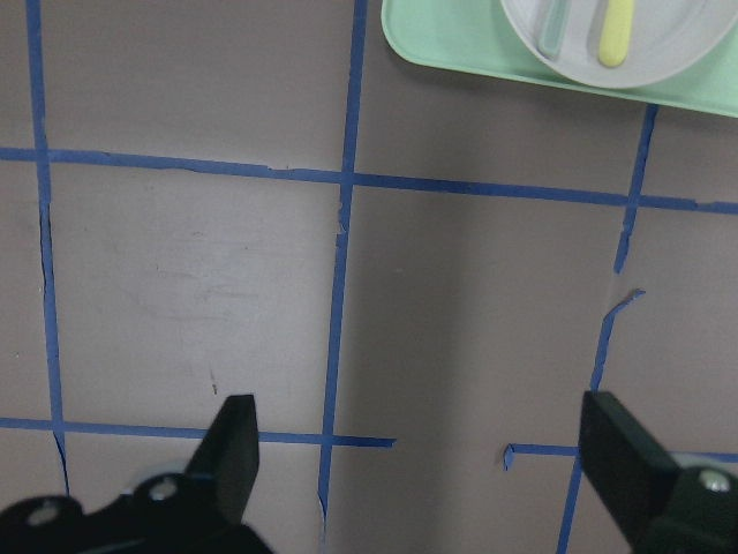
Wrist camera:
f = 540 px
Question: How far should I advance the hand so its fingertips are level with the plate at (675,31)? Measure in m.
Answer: 0.300 m.

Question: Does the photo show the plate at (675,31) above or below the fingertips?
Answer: Above.

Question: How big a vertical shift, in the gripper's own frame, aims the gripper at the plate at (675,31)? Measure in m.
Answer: 0.170 m up.

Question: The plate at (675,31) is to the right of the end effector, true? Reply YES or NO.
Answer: YES.

